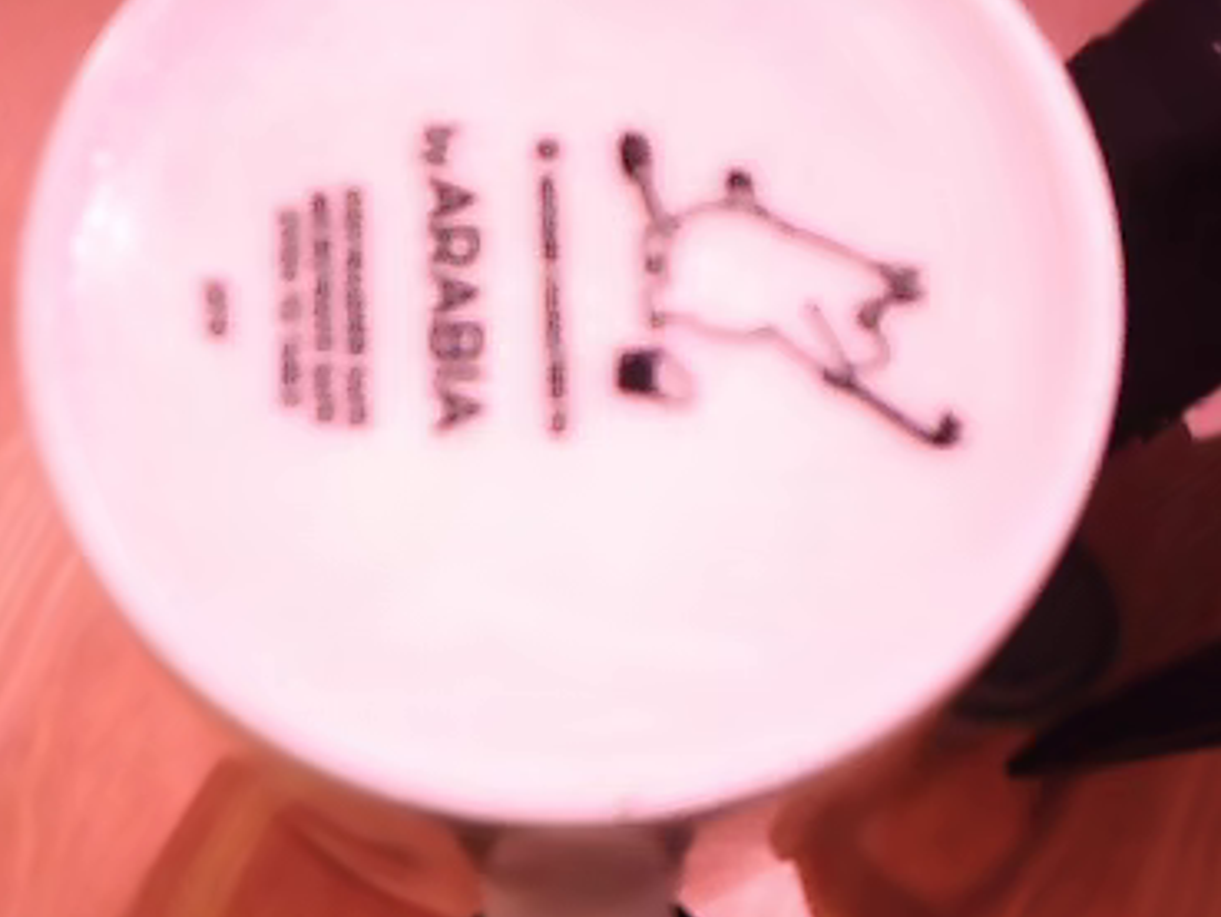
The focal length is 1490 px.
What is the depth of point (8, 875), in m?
0.262
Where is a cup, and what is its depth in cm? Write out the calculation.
Position in the image: (577, 292)
Edges: (216, 705), (1098, 156)
Size in pixels = √((1098 − 216)² + (705 − 156)²) = 1039 px
Actual size ≈ 6.7 cm
Distance from the camera = focal length × actual size ÷ size in pixels = 1490 × 6.7 ÷ 1039 = 9.6 cm
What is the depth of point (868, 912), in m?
0.256
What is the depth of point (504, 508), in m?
0.095
